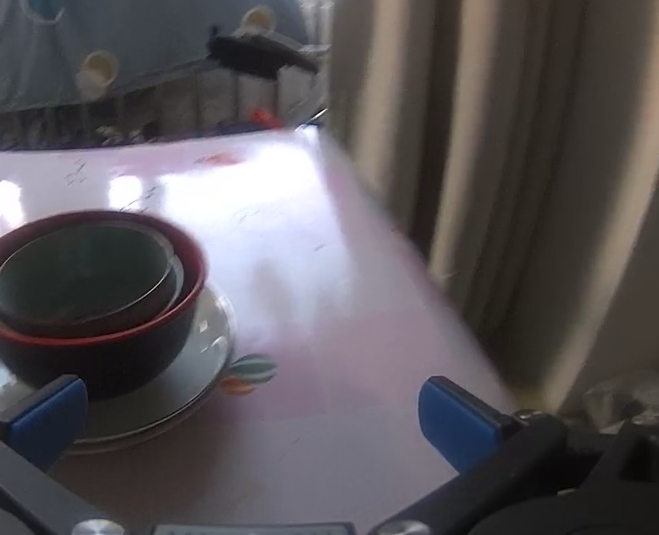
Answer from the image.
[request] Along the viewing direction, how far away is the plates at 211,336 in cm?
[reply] 34.2
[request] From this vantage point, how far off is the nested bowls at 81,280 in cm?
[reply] 32.1
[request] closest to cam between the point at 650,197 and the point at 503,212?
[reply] point at 650,197
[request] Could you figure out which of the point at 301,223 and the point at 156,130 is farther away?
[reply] point at 156,130
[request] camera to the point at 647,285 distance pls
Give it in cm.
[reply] 77.7
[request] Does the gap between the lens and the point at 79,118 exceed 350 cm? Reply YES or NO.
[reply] NO.
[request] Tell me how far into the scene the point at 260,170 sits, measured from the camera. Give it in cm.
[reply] 65.2
